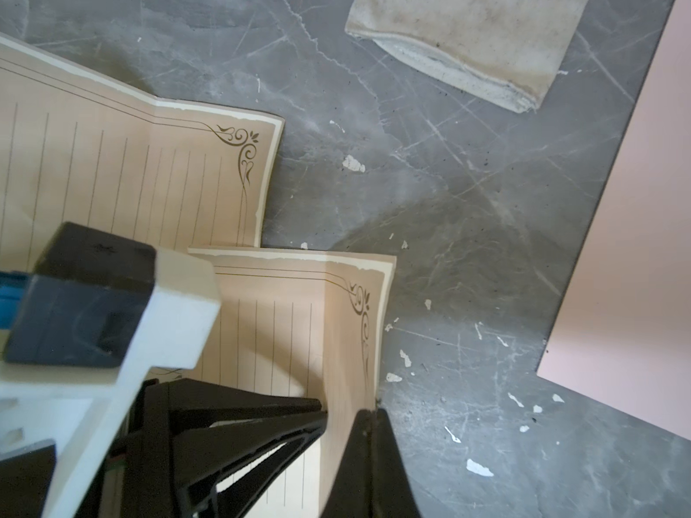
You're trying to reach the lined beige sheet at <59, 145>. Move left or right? Left.
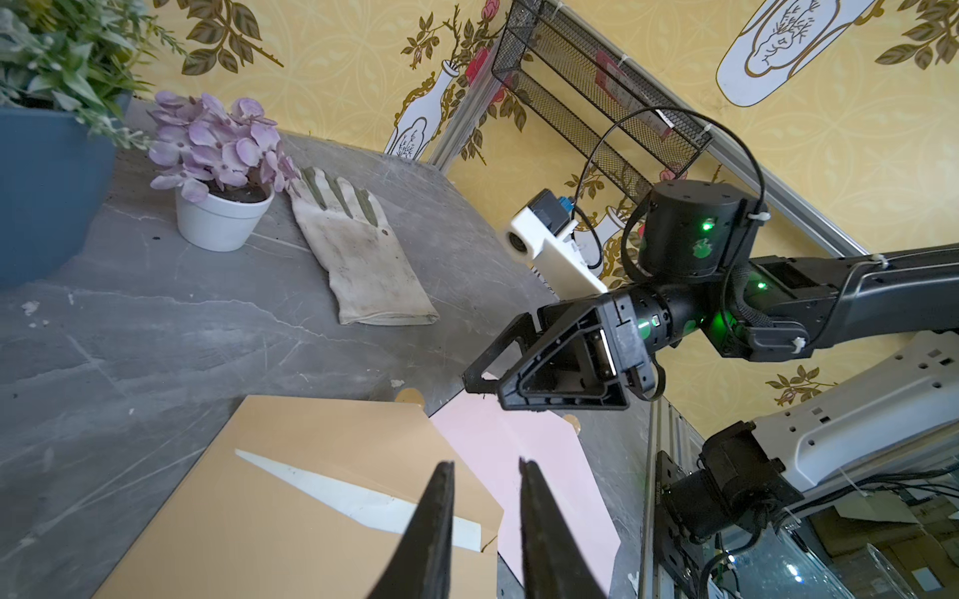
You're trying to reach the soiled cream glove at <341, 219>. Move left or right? Left.
